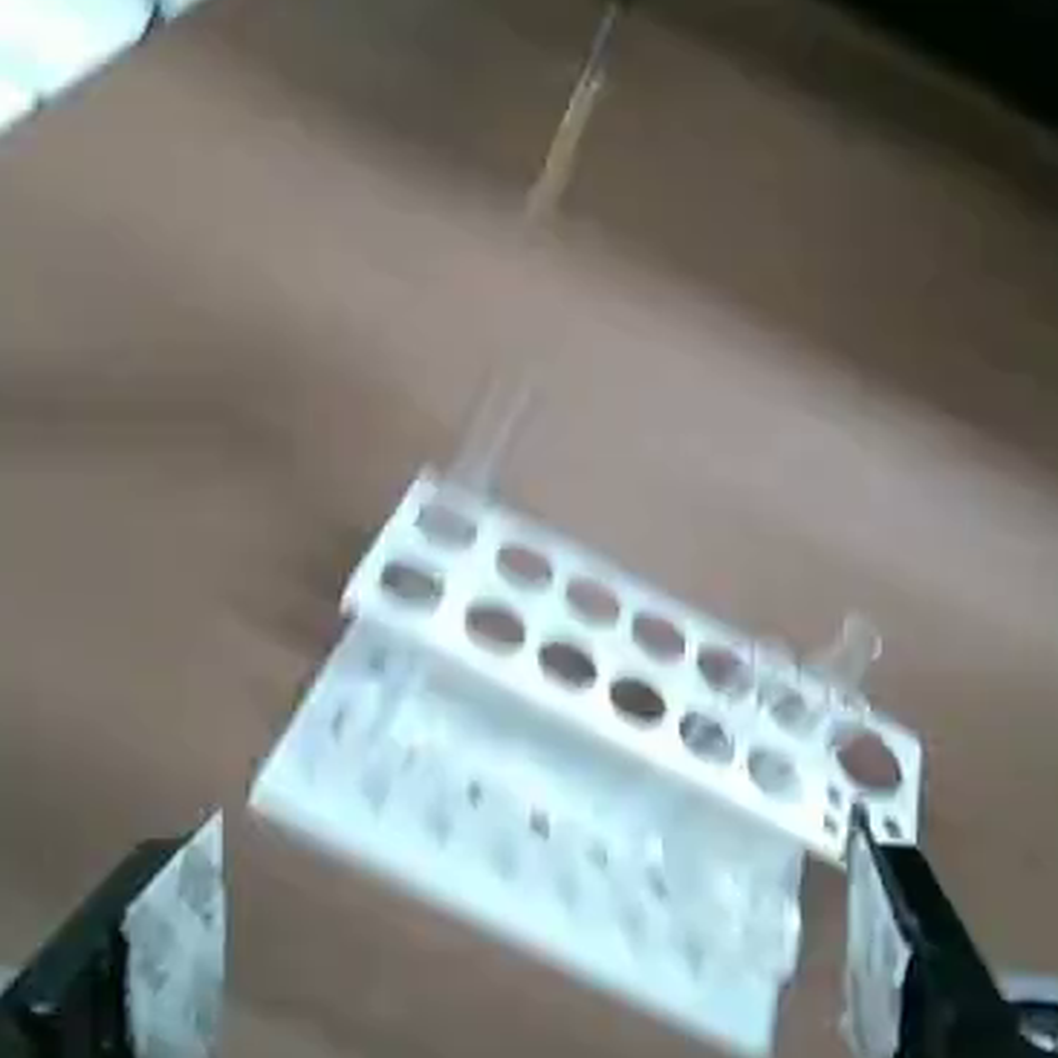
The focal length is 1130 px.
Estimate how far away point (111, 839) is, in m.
0.386
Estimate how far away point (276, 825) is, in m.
0.412
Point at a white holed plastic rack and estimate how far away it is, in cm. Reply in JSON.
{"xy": [556, 753], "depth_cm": 45.1}
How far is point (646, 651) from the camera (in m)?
0.415
